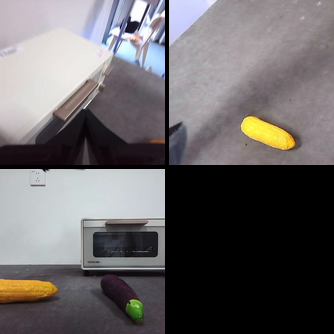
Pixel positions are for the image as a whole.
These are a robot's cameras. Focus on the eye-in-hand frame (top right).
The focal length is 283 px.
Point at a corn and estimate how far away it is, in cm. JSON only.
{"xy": [267, 133], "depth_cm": 57.2}
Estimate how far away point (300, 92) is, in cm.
65.7
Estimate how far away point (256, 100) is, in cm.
68.9
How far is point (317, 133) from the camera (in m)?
0.576
